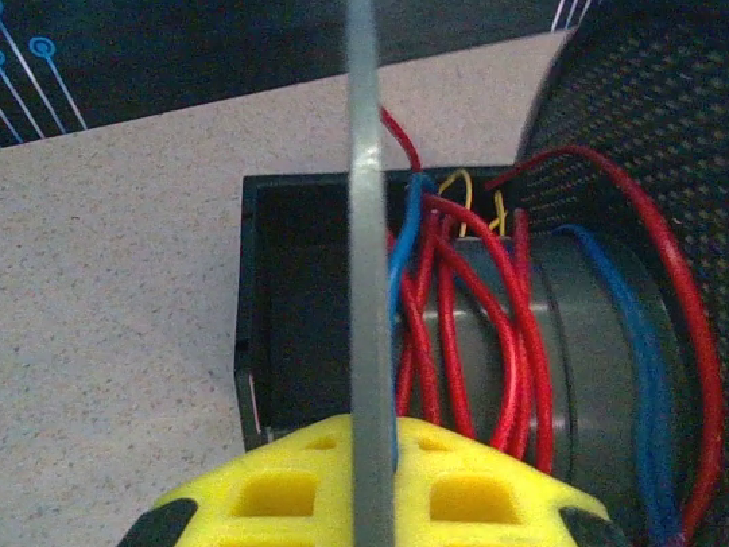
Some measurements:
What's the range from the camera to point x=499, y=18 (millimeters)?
About 539 millimeters.
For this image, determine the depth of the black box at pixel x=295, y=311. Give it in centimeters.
38.8 centimeters or so.
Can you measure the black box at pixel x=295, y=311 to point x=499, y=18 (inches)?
They're about 15.1 inches apart.
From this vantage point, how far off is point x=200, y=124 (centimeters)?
Looks like 48.6 centimeters.
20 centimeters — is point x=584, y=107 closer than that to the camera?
yes
